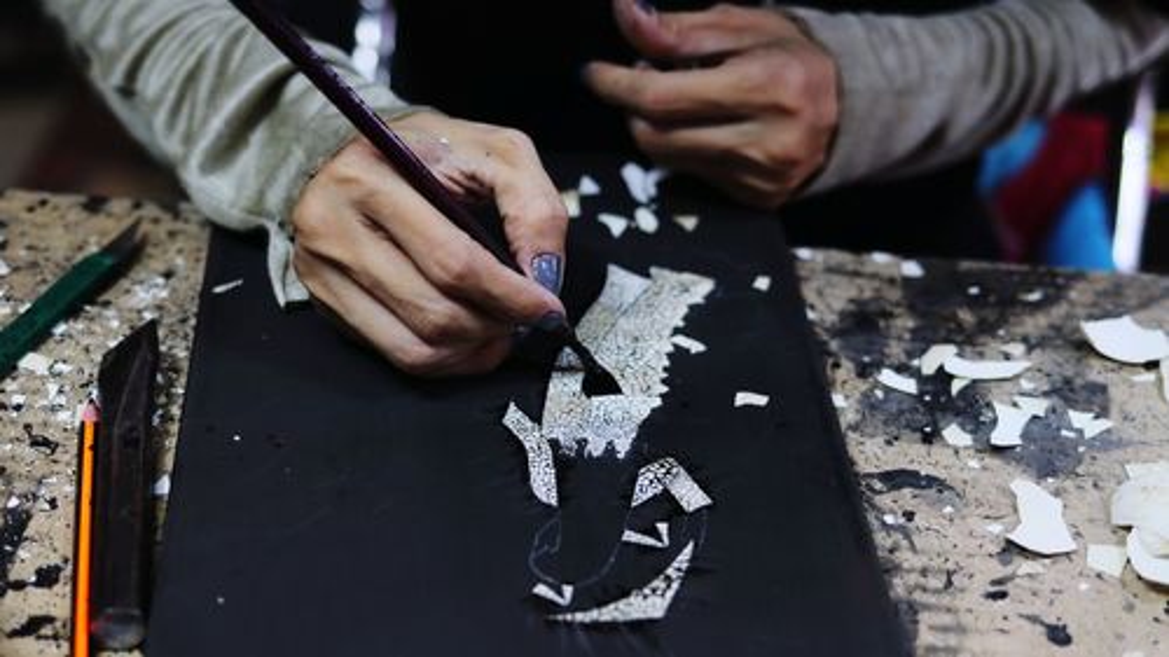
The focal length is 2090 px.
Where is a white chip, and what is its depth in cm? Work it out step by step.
Location: (985, 368)
Endpoints: (943, 365), (1029, 365)
Size in the image = 1029 - 943 = 86 px
Actual size ≈ 3.2 cm
Depth = focal length · actual size / size in the image = 2090 · 3.2 / 86 = 77.8 cm
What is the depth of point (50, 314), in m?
0.76
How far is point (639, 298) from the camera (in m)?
0.79
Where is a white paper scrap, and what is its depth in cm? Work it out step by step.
Location: (639, 599)
Endpoints: (550, 618), (688, 566)
Size in the image = √((688 - 550)² + (618 - 566)²) = 147 px
Actual size ≈ 4.6 cm
Depth = focal length · actual size / size in the image = 2090 · 4.6 / 147 = 65.4 cm
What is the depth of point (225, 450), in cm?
70.0
